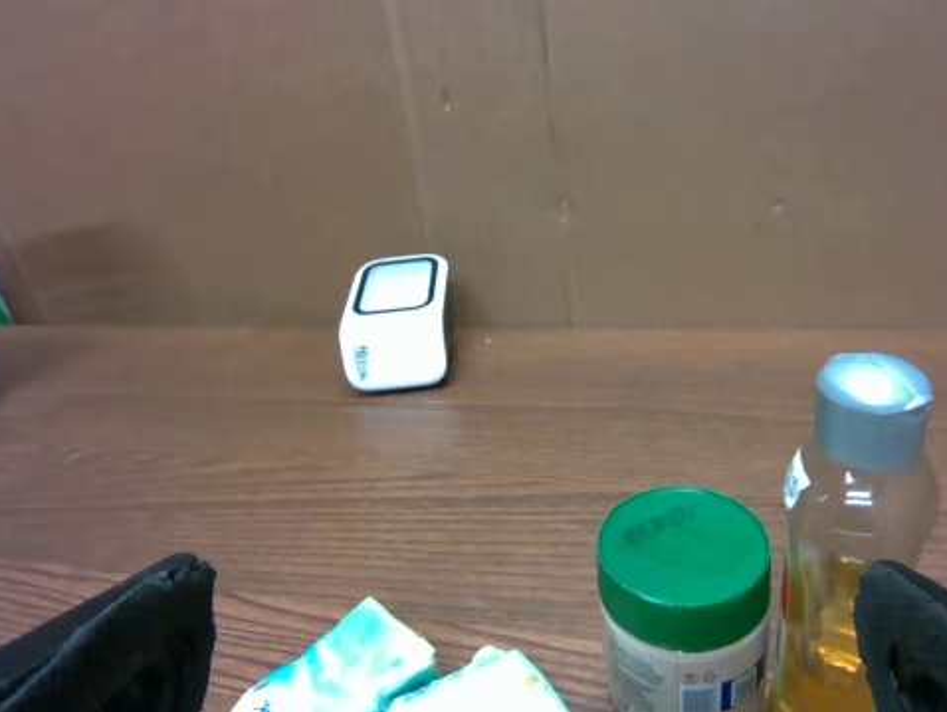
(1) how much left or right till im lined up with the white printed label seen at (795, 482)
A) right 7.9 centimetres
B) left 7.9 centimetres
Solution: A
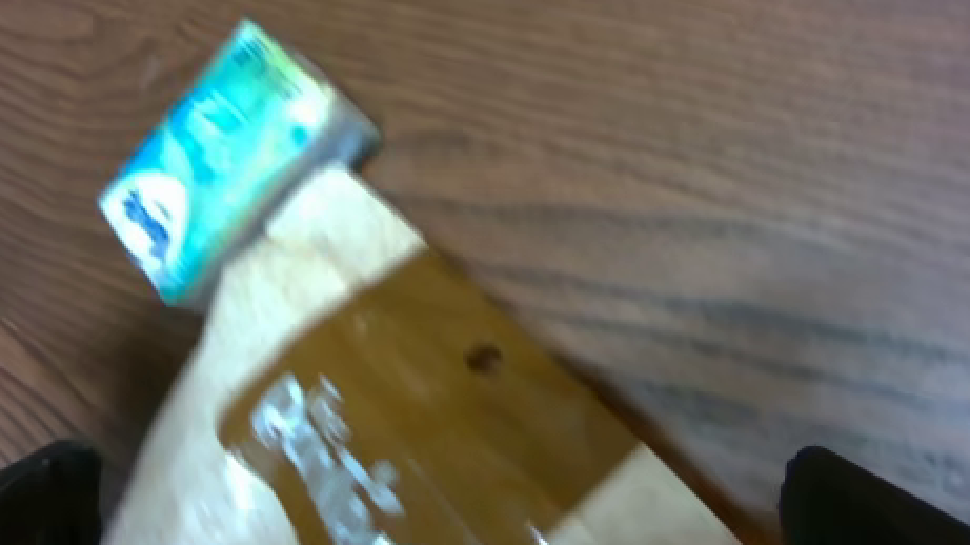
(2) how much left or right till im lined up with the mint-green packet
A) right 5.3 centimetres
B) left 5.3 centimetres
Solution: B
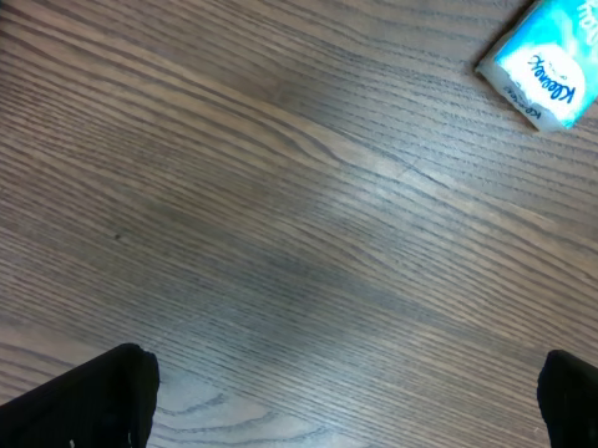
(3) how much left or right till im lined up with the tissue pack
A) left 10.4 centimetres
B) right 10.4 centimetres
Solution: B
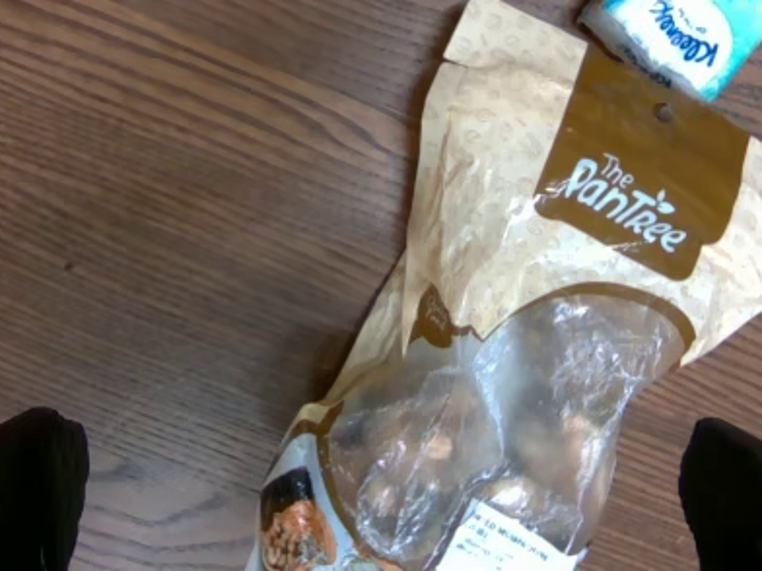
(4) how much left or right till im lined up with the white printed label seen at (484, 542)
A) right 3.8 centimetres
B) left 3.8 centimetres
Solution: A
